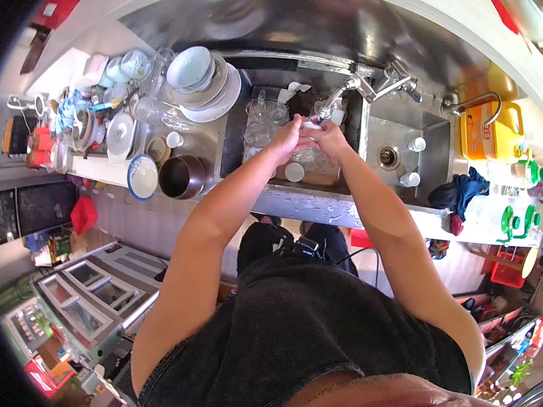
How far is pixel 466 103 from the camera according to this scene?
0.435 metres

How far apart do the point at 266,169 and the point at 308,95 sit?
46.0 centimetres

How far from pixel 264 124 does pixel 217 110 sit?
0.240 m

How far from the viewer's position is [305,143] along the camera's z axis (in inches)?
21.86

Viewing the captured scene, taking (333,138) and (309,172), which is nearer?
(333,138)

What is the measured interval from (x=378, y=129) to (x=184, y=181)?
744 mm

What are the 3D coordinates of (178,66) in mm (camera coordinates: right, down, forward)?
(-246, -337, 405)

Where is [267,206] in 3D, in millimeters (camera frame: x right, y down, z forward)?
(-11, 7, 622)

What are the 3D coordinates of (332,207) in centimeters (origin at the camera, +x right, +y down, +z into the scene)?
(18.0, 1.4, 60.6)

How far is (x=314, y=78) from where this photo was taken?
668 mm

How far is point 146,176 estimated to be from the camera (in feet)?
2.027

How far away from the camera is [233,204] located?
36.0 cm

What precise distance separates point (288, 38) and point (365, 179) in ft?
2.179

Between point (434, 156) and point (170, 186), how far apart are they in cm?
97.4

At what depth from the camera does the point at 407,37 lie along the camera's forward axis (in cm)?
34.7

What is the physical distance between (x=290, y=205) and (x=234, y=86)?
1.310 ft

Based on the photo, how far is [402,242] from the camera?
0.310m

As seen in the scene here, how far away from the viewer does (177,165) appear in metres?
0.521

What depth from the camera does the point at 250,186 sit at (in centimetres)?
39.1

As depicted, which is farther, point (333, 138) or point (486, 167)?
point (486, 167)
